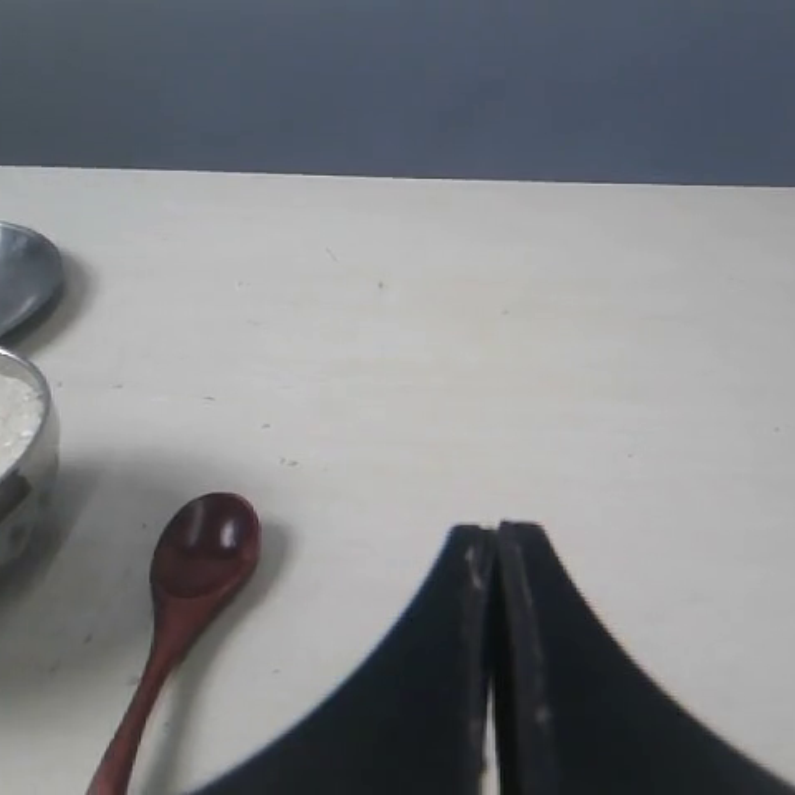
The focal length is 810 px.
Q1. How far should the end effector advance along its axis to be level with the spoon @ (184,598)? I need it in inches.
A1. About 6.2 inches

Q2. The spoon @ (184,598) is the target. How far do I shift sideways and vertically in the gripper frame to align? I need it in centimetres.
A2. 11.6 centimetres to the left, then 11.7 centimetres down

